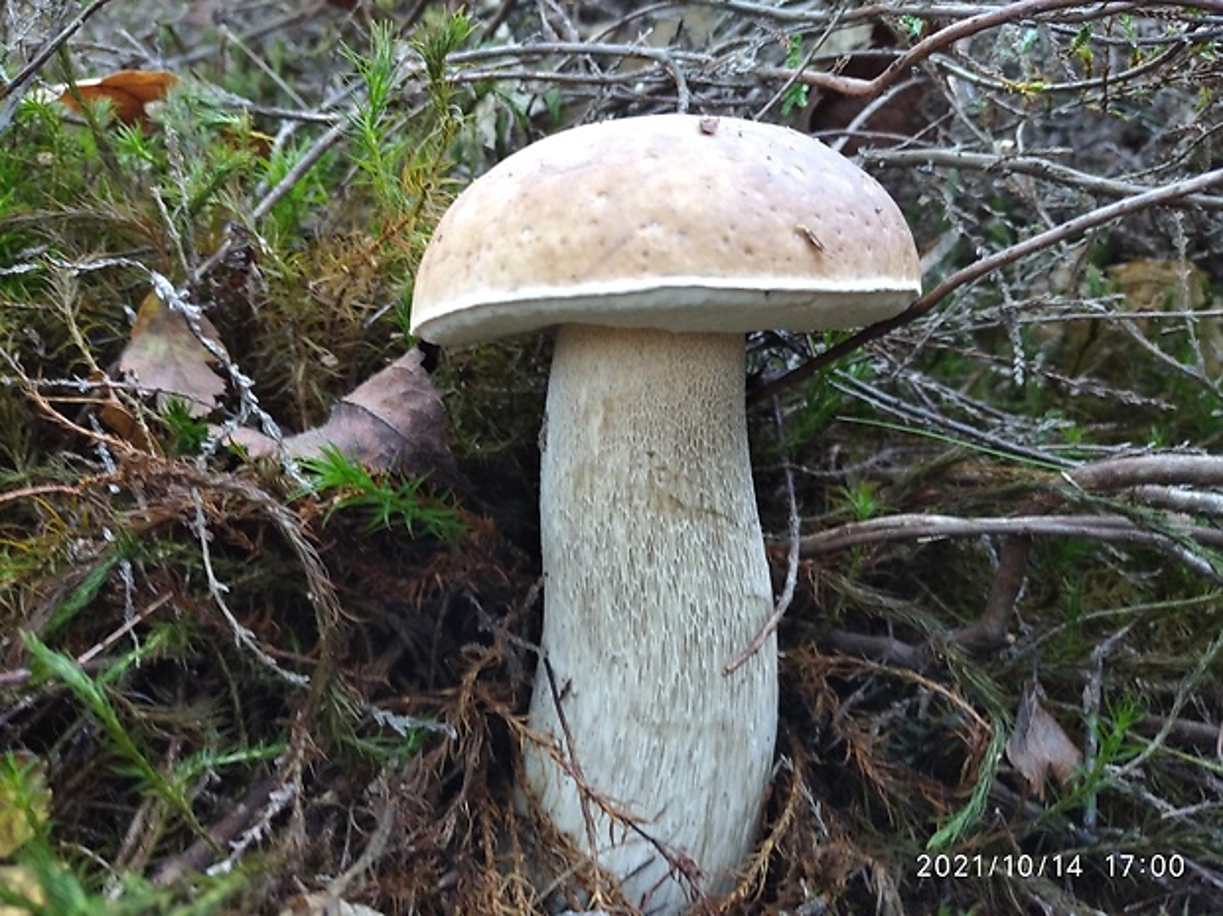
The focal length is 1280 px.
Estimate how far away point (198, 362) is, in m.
0.28
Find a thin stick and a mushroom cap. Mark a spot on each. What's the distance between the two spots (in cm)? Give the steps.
Thin stick: pixel (788, 565), depth ≈ 29.3 cm
Mushroom cap: pixel (665, 237), depth ≈ 22.0 cm
Offset in the image plane ≈ 6.9 cm
Depth offset = 29.3 - 22.0 = 7.3 cm
Straight-line distance = √(offset in the image plane² + depth offset²) = √(6.9² + 7.3²) = 10.0 cm
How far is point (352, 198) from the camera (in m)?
0.34
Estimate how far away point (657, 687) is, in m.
0.26
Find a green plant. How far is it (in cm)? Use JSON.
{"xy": [381, 496], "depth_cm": 25.9}
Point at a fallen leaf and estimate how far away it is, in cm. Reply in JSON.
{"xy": [381, 427], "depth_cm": 27.0}
